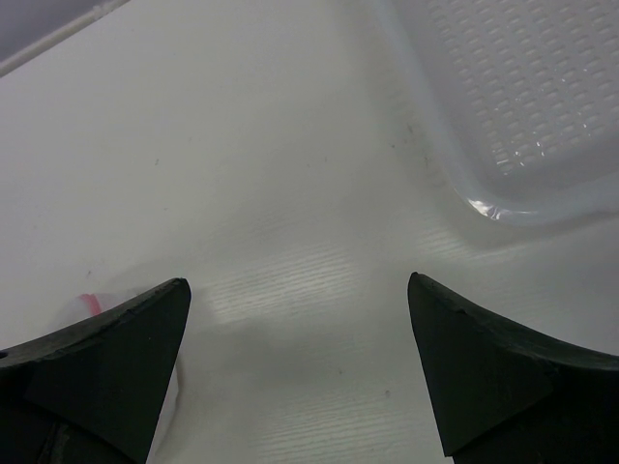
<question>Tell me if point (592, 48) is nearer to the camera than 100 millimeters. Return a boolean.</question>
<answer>False</answer>
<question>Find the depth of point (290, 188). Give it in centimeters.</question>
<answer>It's roughly 34.2 centimeters from the lens.</answer>
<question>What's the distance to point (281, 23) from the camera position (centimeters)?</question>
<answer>36.0 centimeters from the camera.</answer>
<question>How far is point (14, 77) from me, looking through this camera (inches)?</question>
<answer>The depth is 18.5 inches.</answer>
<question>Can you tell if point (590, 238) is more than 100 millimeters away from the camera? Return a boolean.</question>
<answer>True</answer>
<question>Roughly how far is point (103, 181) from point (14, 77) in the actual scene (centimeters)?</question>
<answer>20.8 centimeters or so.</answer>
